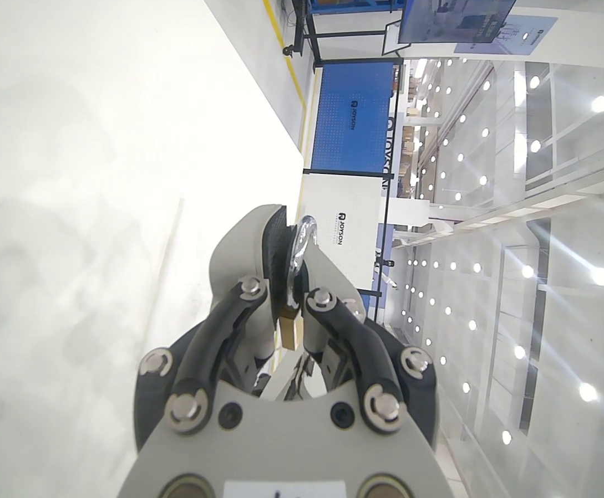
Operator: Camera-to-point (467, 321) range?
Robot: 18.9 feet
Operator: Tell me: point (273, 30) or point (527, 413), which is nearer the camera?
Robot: point (273, 30)
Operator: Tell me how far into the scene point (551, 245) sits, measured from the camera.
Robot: 13.9 feet
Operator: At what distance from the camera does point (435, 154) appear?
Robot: 21.8 feet
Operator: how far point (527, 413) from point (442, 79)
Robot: 23.4 feet
